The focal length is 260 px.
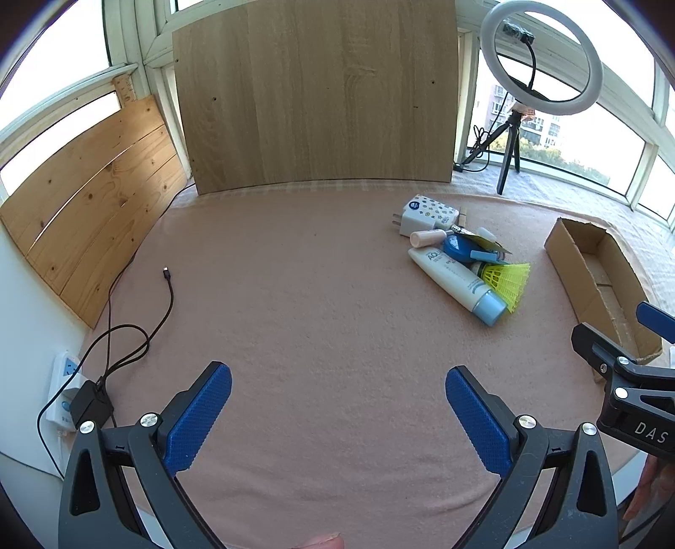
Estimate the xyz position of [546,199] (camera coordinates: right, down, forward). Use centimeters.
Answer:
(49.3, -20.8, 44.6)

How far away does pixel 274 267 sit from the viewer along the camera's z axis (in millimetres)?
345

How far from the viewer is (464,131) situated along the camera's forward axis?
460mm

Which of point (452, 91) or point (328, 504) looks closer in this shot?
point (328, 504)

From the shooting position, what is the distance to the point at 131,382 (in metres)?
0.24

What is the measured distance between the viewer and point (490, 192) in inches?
17.62

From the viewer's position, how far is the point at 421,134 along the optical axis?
410mm

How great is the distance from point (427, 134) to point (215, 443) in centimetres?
56.7

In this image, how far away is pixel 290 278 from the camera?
330mm

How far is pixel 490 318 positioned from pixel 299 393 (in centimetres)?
21.7

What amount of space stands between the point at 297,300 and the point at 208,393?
22.6 cm

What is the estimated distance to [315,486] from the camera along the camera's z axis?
7.15 inches

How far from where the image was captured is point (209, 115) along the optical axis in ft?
1.27

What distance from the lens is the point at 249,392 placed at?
0.24 metres

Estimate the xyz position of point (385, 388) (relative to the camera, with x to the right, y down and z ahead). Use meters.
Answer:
(0.045, 0.098, 0.237)

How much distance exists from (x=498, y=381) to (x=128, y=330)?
0.49 metres

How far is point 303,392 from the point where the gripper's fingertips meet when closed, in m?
0.13

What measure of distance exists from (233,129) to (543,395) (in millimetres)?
647

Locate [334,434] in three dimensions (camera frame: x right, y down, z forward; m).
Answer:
(-0.004, 0.135, 0.212)

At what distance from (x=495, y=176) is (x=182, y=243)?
68.3 cm

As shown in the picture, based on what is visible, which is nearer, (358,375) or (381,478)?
(381,478)

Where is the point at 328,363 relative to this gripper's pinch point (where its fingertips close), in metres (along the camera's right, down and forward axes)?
(-0.011, 0.043, 0.127)

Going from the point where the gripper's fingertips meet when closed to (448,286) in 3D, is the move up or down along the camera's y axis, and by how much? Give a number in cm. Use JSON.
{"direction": "up", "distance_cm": 3.5}

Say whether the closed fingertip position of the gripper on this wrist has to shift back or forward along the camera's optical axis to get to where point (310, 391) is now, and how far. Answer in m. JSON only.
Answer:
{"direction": "forward", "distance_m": 0.110}

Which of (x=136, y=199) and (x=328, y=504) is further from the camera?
(x=136, y=199)

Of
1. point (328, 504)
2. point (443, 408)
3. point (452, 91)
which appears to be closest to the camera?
point (328, 504)

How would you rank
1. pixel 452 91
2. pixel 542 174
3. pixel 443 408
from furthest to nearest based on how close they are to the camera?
pixel 542 174 > pixel 452 91 > pixel 443 408
